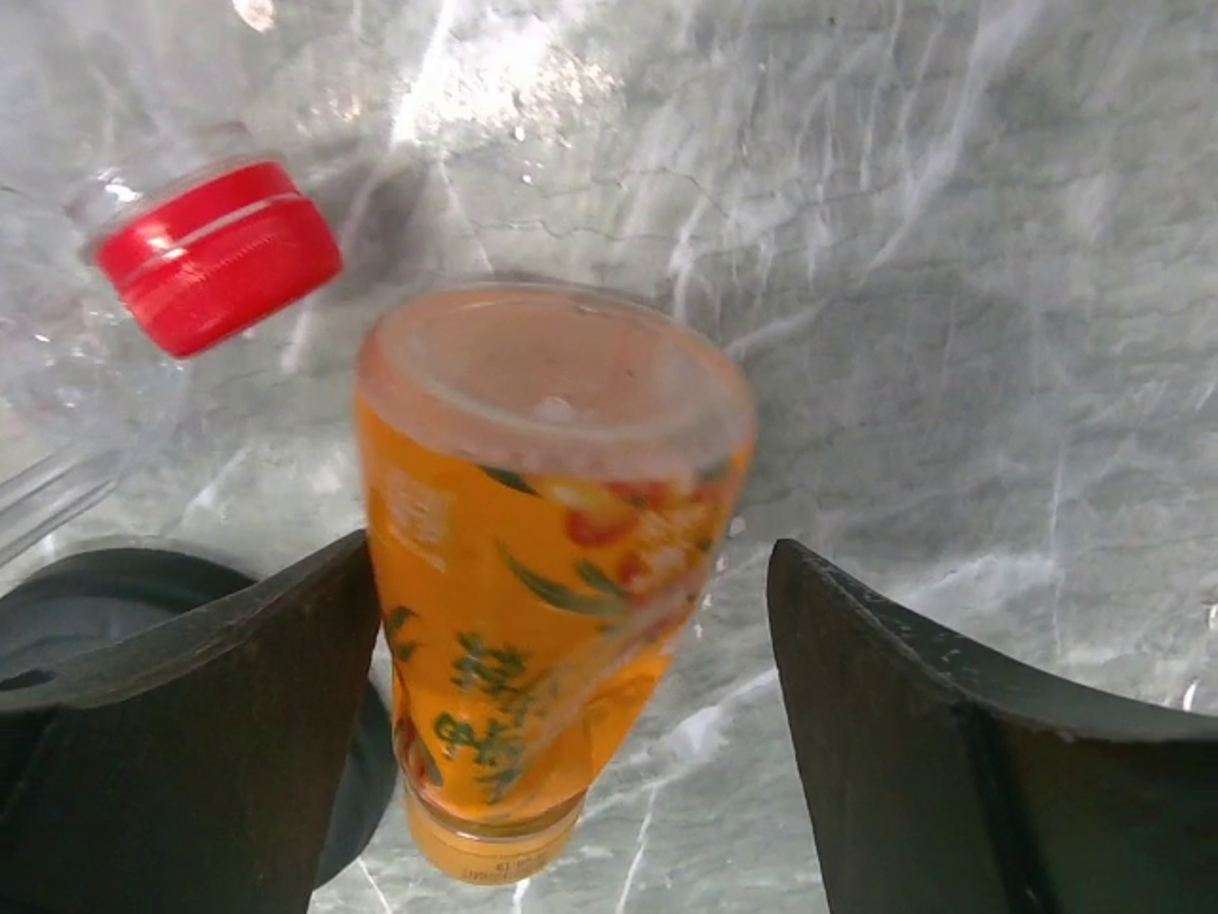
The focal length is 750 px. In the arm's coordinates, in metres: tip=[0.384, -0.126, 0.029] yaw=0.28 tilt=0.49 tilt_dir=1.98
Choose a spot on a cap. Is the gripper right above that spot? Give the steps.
Cap: at (497, 855)
Where the gripper would land: (577, 550)
Offset right in the picture ≈ -0.012 m
Offset up in the picture ≈ -0.051 m
Picture right, in the arm's axes = (cos(yaw), sin(yaw)) = (cos(0.28), sin(0.28)) = (0.961, 0.276)
Picture up, in the arm's axes = (-sin(yaw), cos(yaw)) = (-0.276, 0.961)
Move = offset right × picture right + offset up × picture up = -0.012 × (0.961, 0.276) + (-0.051) × (-0.276, 0.961) = (0.003, -0.052) m
Goal = tip + move = (0.384, -0.126) + (0.003, -0.052) = (0.387, -0.178) m
Length of the move = √(0.003² + (-0.052)²) = 0.052 m
Lined up (within 0.02 m)? 0.052 ≥ 0.02, so no
